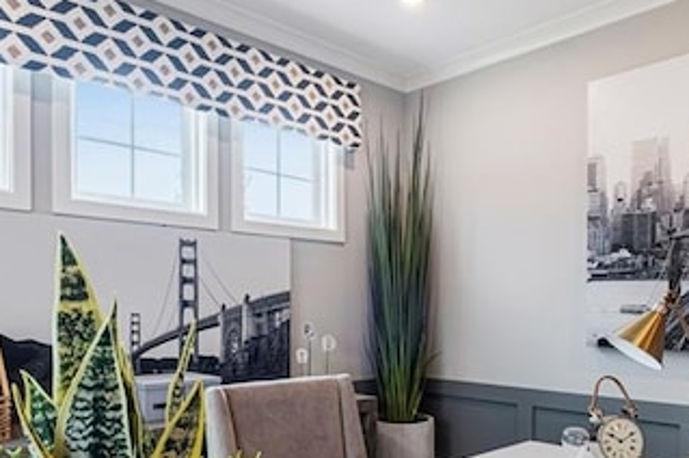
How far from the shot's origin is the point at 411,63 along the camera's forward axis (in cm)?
365

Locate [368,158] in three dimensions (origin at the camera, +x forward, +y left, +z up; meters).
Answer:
(3.66, -0.15, 0.38)

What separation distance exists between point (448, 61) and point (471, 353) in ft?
5.27

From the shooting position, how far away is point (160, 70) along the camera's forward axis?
110 inches

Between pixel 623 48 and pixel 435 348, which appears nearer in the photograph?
pixel 623 48

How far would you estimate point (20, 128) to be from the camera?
2.48m

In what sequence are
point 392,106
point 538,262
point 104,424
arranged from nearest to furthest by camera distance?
point 104,424, point 538,262, point 392,106

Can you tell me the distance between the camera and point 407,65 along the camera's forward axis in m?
3.69

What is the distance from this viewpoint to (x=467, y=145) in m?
3.50

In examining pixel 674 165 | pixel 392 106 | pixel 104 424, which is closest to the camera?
pixel 104 424

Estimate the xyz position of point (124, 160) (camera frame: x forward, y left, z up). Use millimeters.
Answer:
(2790, 913, 269)

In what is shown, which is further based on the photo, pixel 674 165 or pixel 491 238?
pixel 491 238

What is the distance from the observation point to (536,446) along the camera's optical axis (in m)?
2.06

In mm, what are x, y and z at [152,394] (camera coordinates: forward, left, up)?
(2438, 734, -646)

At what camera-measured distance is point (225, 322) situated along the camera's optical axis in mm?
2924

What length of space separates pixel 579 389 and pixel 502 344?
1.62 feet

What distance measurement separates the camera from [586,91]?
297 centimetres

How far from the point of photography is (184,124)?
301cm

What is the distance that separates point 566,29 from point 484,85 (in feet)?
1.74

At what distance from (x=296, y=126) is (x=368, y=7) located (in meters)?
0.65

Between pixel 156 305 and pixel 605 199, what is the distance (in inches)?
79.5

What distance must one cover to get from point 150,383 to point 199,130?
1.18 m
